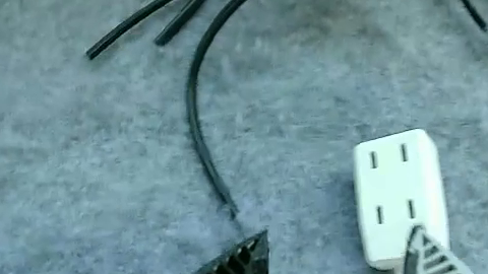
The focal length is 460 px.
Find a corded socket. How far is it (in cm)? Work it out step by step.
Pixel: (399, 197)
Endpoints: (357, 215), (444, 202)
Apparent span = √((444 − 357)² + (215 − 202)²) = 88 px
Real span ≈ 3.3 cm
Distance = focal length × real span / apparent span = 460 × 3.3 / 88 = 17.2 cm
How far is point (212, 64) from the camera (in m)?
0.220
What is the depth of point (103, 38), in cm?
22.1
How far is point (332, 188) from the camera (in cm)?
19.6
